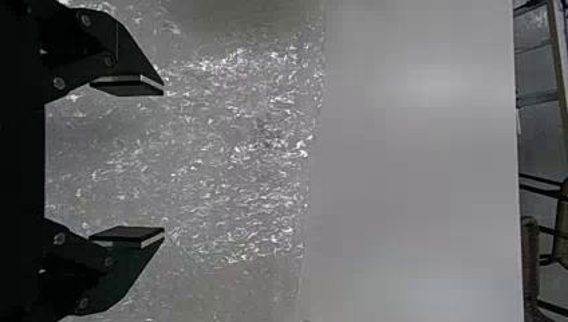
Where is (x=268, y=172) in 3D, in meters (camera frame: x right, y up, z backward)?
(-0.016, -0.010, -0.227)

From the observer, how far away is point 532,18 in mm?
2149

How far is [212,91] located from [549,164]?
268.0 centimetres

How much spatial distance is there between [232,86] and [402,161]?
0.190 m

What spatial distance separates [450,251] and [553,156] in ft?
8.125

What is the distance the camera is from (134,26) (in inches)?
7.41

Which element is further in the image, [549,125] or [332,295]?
[549,125]

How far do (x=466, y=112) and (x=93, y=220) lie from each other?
39.3 centimetres

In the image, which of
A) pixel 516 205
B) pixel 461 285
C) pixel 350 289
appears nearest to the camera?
pixel 350 289

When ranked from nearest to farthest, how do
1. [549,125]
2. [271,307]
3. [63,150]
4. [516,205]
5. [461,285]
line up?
[63,150]
[271,307]
[461,285]
[516,205]
[549,125]

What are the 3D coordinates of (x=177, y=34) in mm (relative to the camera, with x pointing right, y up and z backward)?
(-77, 87, -200)

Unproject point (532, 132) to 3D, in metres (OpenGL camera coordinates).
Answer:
(1.678, 0.189, -1.984)

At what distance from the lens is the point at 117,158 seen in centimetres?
18.4

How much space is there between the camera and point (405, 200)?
303 mm

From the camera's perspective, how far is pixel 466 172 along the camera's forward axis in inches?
13.82

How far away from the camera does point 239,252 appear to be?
0.218 metres

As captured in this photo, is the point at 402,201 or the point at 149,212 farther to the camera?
the point at 402,201

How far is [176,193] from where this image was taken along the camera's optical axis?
198 mm

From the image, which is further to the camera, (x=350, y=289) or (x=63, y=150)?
(x=350, y=289)

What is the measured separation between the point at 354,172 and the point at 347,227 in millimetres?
51

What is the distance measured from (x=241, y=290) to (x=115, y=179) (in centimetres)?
11.9

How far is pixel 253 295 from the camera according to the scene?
22.4cm

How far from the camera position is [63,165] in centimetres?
17.2
